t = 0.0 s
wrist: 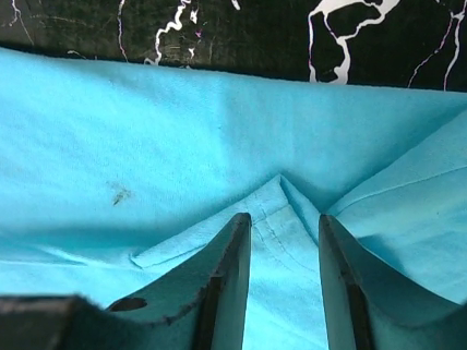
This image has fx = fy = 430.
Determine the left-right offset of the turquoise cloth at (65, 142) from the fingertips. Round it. 4 inches left.
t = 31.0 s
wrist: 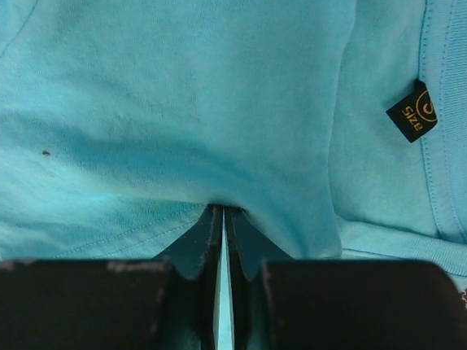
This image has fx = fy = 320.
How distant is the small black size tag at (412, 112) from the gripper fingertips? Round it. 4 inches.
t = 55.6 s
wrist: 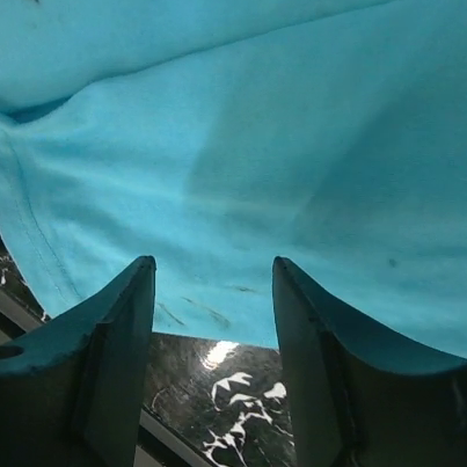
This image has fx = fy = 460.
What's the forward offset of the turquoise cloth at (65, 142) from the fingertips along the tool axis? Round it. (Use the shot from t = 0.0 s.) 2 inches.
